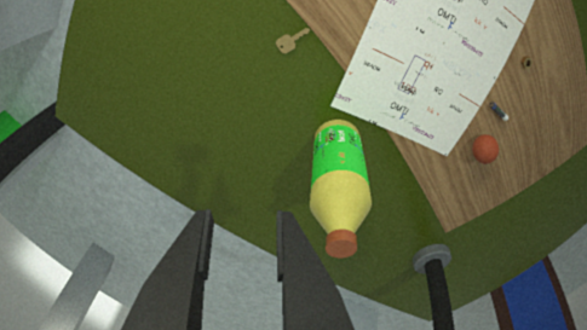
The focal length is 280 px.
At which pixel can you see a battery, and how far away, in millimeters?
(498, 110), 334 millimeters

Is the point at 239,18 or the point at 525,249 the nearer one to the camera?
the point at 239,18

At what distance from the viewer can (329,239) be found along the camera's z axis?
0.254 metres

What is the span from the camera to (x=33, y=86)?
1124 millimetres

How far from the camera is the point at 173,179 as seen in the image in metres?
0.497

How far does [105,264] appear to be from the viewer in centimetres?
207.9

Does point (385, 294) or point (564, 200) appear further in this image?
point (385, 294)

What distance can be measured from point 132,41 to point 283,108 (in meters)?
0.252

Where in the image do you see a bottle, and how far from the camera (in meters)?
(339, 185), 0.281 meters

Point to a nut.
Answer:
[528,64]

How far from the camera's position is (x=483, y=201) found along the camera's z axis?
45.4cm

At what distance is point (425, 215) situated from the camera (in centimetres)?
48.9

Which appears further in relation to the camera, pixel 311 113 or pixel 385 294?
pixel 385 294

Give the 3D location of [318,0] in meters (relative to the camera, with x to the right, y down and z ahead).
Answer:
(0.034, -0.195, 0.291)

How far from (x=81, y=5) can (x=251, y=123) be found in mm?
348

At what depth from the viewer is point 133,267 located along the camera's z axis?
7.372 feet

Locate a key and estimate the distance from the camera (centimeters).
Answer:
(289,41), 32.5 centimeters

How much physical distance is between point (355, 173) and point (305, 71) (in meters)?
0.151

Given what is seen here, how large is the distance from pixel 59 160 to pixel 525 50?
233.3 centimetres

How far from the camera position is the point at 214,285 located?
215.7 centimetres

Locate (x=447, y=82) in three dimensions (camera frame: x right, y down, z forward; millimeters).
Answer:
(215, -110, 333)

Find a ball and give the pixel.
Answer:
(485, 149)
